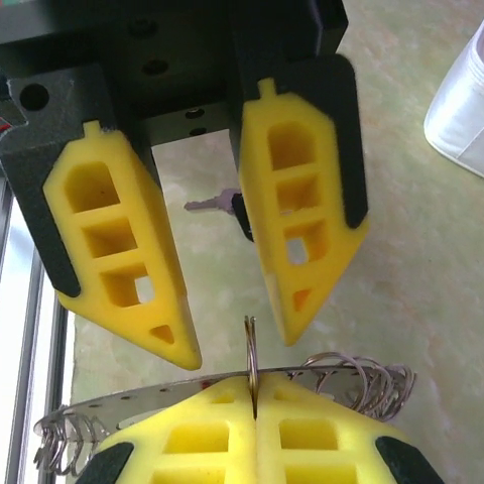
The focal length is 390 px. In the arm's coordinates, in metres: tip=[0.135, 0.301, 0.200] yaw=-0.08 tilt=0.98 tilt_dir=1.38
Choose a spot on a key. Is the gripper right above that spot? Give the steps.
Key: at (222, 202)
Going straight down, the gripper lands at: (209, 448)
Gap right in the image: about 0.004 m
Gap up in the image: about 0.189 m
Image right, in the arm's axes = (cos(yaw), sin(yaw)) = (cos(-0.08), sin(-0.08)) = (0.997, -0.080)
Image up, in the arm's axes = (-sin(yaw), cos(yaw)) = (0.080, 0.997)
Move = gap right * image right + gap up * image up = 0.004 * (0.997, -0.080) + 0.189 * (0.080, 0.997) = (0.019, 0.188) m
New position = tip + move = (0.135, 0.301) + (0.019, 0.188) = (0.154, 0.489) m
Distance to move = sqrt(0.019^2 + 0.188^2) = 0.189 m
Lined up (within 0.02 m)? 0.189 >= 0.02, so no
